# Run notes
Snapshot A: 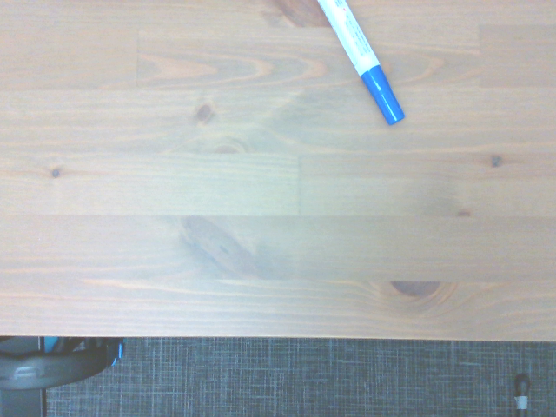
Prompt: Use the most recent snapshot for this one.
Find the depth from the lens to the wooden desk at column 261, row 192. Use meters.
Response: 0.378 m

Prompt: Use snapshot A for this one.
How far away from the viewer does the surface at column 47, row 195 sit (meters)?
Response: 0.383 m

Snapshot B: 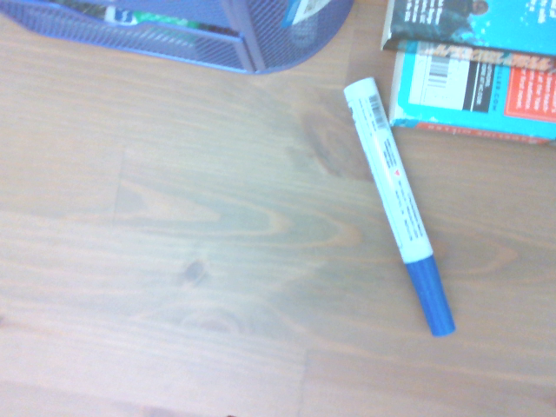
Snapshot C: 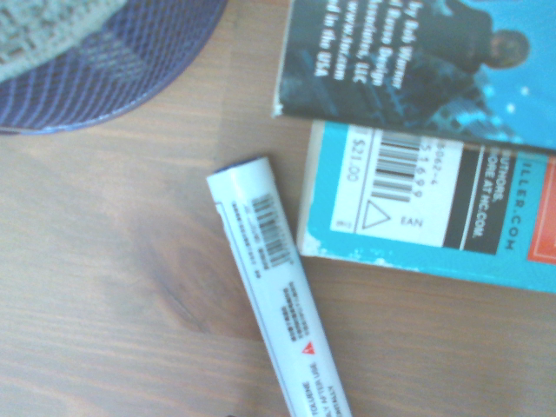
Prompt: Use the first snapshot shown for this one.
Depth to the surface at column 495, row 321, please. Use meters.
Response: 0.366 m

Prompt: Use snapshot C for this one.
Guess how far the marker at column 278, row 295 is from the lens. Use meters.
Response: 0.133 m

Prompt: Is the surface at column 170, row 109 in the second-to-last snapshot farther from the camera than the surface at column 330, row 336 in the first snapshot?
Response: no

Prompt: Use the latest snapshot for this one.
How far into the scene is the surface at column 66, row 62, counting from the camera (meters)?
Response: 0.087 m

